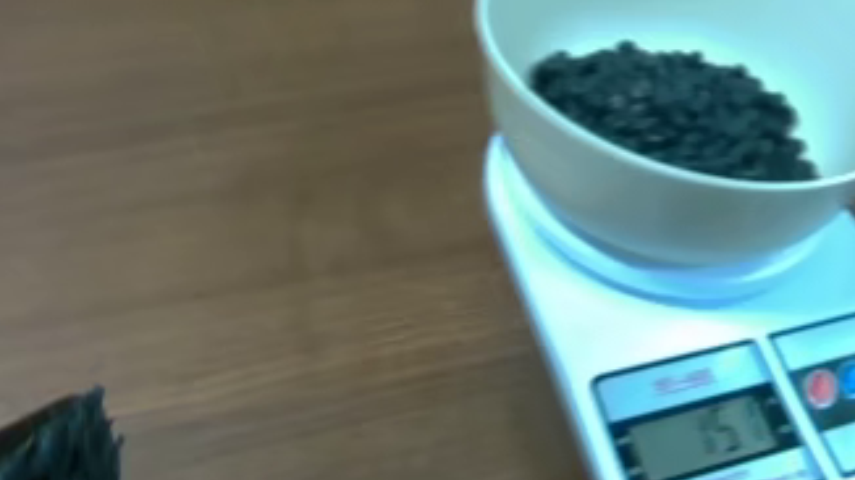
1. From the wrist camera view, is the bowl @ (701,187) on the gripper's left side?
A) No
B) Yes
A
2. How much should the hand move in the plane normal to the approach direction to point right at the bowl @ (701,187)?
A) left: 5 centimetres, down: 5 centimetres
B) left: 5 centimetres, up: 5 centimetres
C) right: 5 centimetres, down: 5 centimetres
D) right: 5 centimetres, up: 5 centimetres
C
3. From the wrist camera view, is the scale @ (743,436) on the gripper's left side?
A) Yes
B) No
B
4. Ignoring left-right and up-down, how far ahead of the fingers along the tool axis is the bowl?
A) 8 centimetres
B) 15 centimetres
B
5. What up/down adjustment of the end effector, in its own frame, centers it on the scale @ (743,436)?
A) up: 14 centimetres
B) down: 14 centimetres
B
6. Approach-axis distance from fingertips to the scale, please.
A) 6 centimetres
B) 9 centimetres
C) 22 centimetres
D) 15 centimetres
D
